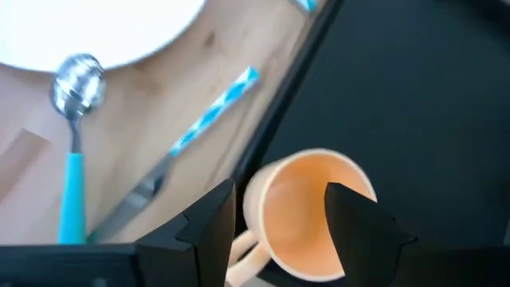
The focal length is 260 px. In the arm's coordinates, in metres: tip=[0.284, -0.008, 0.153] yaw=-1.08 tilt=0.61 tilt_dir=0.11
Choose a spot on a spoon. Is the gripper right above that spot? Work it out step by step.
Spoon: at (73, 151)
Where the gripper would land: (229, 197)
Gap right in the picture ≈ -0.138 m
Gap up in the picture ≈ 0.039 m
Picture right, in the arm's axes = (cos(yaw), sin(yaw)) = (cos(-1.08), sin(-1.08)) = (0.471, -0.882)
Picture up, in the arm's axes = (-sin(yaw), cos(yaw)) = (0.882, 0.471)
Move = gap right × picture right + gap up × picture up = -0.138 × (0.471, -0.882) + 0.039 × (0.882, 0.471) = (-0.031, 0.140) m
New position = tip + move = (0.284, -0.008) + (-0.031, 0.140) = (0.253, 0.132) m
Distance to move = √((-0.031)² + 0.140²) = 0.143 m
Lined up (within 0.02 m)? 0.143 ≥ 0.02, so no
